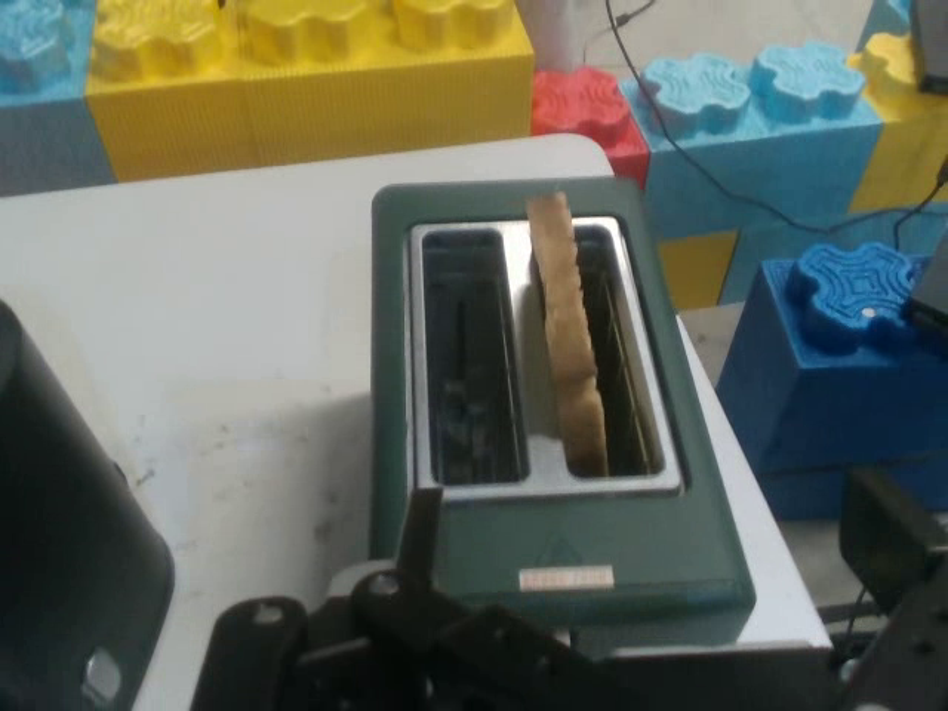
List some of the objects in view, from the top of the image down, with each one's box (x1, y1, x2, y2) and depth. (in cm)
- light blue toy block: [0, 0, 114, 196], 89.1 cm
- yellow toy block: [237, 0, 533, 164], 90.3 cm
- yellow toy block: [86, 0, 258, 181], 87.6 cm
- yellow toy block: [850, 34, 948, 212], 115.4 cm
- light blue toy block: [622, 43, 881, 238], 110.4 cm
- red toy block: [532, 67, 650, 190], 109.2 cm
- green toaster: [370, 178, 754, 656], 29.4 cm
- bread slice: [527, 193, 609, 477], 30.6 cm
- light blue toy block: [720, 206, 948, 304], 126.5 cm
- yellow toy block: [659, 231, 738, 311], 125.0 cm
- dark blue toy block: [717, 243, 948, 478], 87.2 cm
- dark blue toy block: [758, 453, 948, 520], 104.3 cm

